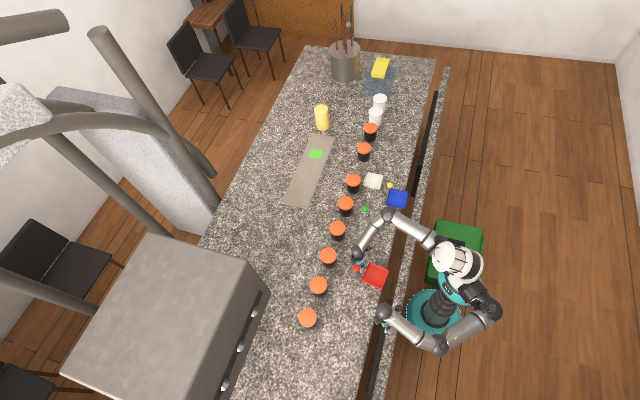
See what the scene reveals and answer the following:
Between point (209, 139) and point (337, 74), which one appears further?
point (209, 139)

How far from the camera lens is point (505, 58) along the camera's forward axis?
4090 mm

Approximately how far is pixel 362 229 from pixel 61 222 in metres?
2.850

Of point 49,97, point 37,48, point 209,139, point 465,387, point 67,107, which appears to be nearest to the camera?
point 67,107

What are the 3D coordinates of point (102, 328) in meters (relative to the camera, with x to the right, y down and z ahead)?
(-0.857, 0.506, 1.338)

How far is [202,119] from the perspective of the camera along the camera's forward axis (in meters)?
4.074

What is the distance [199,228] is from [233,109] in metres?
1.719

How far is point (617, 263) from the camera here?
2.718 m

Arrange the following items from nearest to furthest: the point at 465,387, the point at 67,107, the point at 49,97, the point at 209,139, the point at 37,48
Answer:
the point at 67,107, the point at 49,97, the point at 465,387, the point at 37,48, the point at 209,139

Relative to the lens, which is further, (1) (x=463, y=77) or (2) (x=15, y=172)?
(1) (x=463, y=77)

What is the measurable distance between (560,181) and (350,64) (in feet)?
7.281

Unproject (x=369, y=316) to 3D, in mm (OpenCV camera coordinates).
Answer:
(284, 669, 1951)

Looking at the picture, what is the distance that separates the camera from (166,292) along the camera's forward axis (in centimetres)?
138.9

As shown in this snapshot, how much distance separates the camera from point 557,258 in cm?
278.7

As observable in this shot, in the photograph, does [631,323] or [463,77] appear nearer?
[631,323]

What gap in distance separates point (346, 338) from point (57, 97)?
210.1 centimetres

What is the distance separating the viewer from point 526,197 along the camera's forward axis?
3102 mm

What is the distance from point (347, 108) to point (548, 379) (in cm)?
247.2

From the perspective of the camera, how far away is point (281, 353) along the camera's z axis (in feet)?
6.219

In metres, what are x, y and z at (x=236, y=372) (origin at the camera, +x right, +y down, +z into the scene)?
(-0.390, 0.806, 1.587)

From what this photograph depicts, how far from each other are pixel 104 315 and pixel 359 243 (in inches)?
47.25

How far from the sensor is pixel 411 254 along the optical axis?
2181 millimetres

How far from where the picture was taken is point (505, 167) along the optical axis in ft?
10.799
